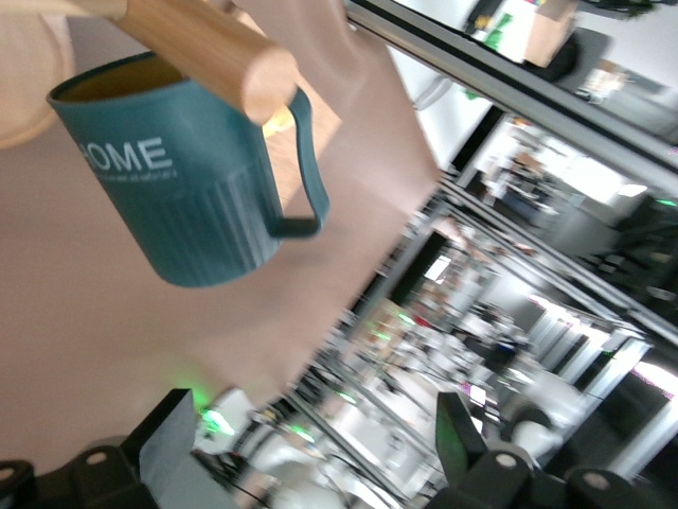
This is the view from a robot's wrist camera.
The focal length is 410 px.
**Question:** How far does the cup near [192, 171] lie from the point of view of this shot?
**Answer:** 0.171 meters

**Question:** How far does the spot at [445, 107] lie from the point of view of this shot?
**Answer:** 1.227 meters

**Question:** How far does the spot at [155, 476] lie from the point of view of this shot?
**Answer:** 0.119 meters

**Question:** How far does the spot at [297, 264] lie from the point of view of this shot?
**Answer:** 1.051 meters

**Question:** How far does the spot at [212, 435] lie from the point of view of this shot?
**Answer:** 1.171 meters

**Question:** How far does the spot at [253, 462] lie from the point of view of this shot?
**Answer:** 1.141 meters

